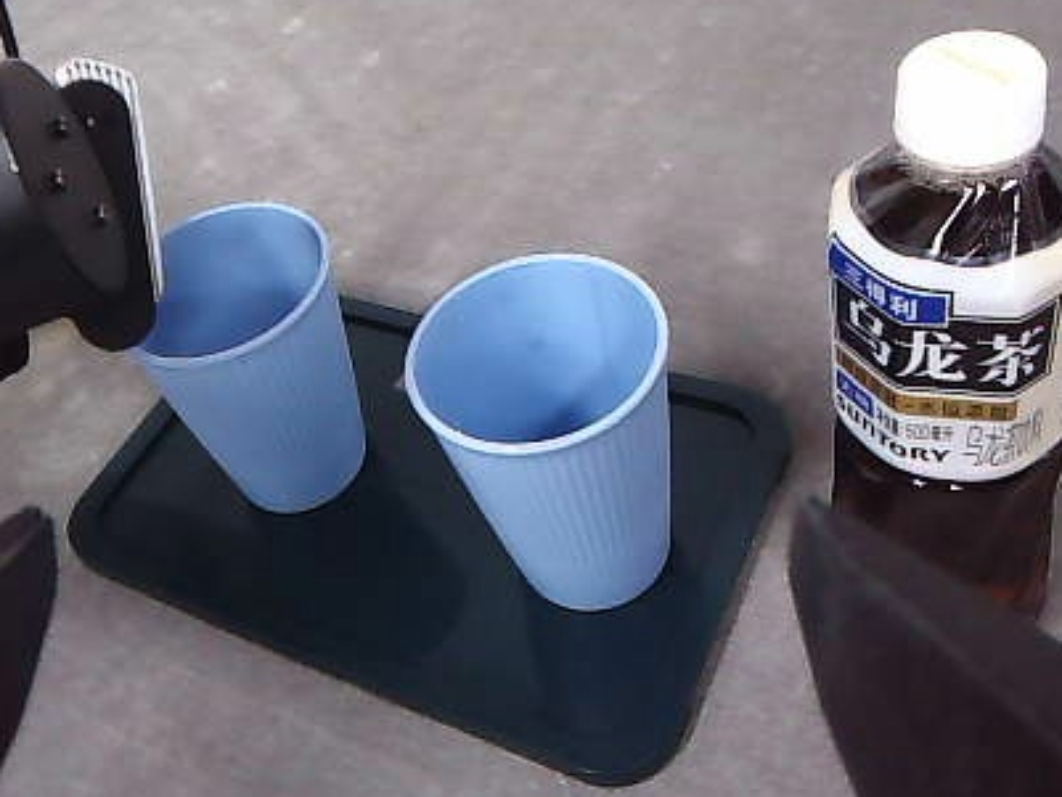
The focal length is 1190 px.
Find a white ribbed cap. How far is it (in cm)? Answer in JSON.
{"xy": [973, 86], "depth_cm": 26.3}
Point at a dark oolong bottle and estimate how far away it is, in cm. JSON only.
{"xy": [967, 226], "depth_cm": 27.1}
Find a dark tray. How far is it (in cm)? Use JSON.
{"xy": [385, 589], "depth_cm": 44.3}
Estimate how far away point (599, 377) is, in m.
0.416
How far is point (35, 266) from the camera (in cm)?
30.3
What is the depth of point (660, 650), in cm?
39.9
